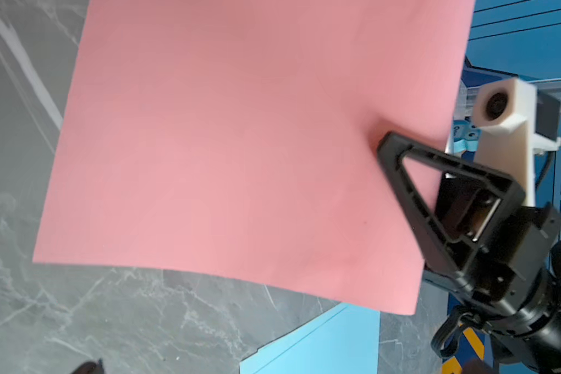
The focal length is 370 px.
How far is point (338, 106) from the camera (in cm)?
21.5
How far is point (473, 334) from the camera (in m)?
0.689
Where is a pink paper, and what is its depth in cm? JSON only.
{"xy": [276, 27], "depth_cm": 22.0}
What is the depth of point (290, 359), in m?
0.312
